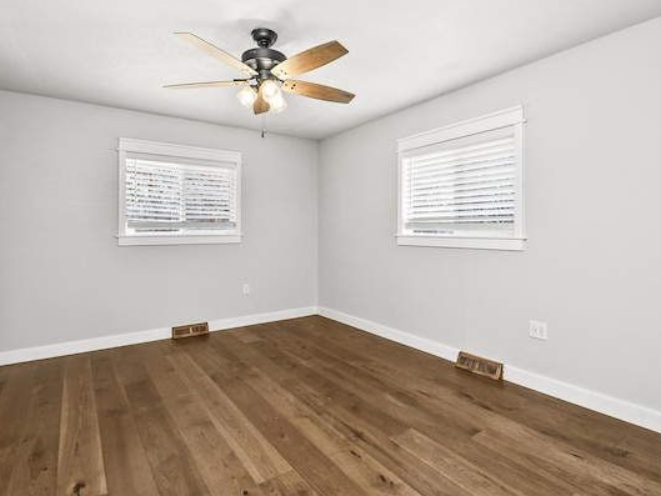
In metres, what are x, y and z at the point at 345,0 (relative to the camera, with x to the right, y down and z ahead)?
(0.08, -1.38, 2.01)

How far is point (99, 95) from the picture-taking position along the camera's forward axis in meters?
3.39

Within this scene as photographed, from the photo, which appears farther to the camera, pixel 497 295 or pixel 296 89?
pixel 497 295

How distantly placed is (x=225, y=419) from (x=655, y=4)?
3.54 meters

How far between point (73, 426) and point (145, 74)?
2.61 meters

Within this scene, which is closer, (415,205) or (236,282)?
(415,205)

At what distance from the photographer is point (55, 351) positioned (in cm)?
349

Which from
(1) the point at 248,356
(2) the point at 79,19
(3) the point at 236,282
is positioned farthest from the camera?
(3) the point at 236,282

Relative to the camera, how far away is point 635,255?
2293mm

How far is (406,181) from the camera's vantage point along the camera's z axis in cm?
385

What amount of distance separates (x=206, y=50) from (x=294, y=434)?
2.24m

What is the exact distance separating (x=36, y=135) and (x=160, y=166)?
42.8 inches

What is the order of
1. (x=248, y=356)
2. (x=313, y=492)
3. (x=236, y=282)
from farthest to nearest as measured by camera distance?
(x=236, y=282), (x=248, y=356), (x=313, y=492)

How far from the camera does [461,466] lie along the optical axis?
6.15 feet

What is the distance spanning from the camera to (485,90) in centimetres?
307

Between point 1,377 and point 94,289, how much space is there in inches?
39.3

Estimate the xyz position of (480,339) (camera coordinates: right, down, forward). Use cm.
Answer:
(130, 79, 316)

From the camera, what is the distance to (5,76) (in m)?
2.97

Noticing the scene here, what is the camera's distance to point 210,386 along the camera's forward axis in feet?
9.26

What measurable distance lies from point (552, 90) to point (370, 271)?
8.16 feet

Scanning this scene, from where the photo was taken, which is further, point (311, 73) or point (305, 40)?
point (311, 73)

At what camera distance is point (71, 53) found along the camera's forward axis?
2.59 metres

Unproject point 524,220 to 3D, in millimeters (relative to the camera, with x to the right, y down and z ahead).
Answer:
(1500, -215, 2825)
